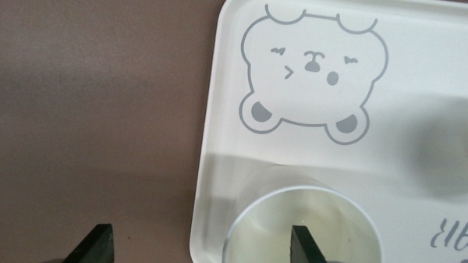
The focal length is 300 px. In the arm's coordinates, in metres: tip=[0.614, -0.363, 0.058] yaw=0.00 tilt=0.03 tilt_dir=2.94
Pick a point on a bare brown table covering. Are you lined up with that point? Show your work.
Bare brown table covering: at (86, 92)
Where the gripper would land: (209, 204)
Offset right in the image: about -0.091 m
Offset up in the image: about 0.085 m
Image right, in the arm's axes = (cos(yaw), sin(yaw)) = (cos(0.00), sin(0.00)) = (1.000, 0.000)
Image up, in the arm's axes = (-sin(yaw), cos(yaw)) = (0.000, 1.000)
Move = offset right * image right + offset up * image up = -0.091 * (1.000, 0.000) + 0.085 * (0.000, 1.000) = (-0.091, 0.085) m
New position = tip + move = (0.614, -0.363) + (-0.091, 0.085) = (0.523, -0.278) m
Distance to move = sqrt((-0.091)^2 + 0.085^2) = 0.125 m
Lined up (within 0.02 m)? 0.125 >= 0.02, so no
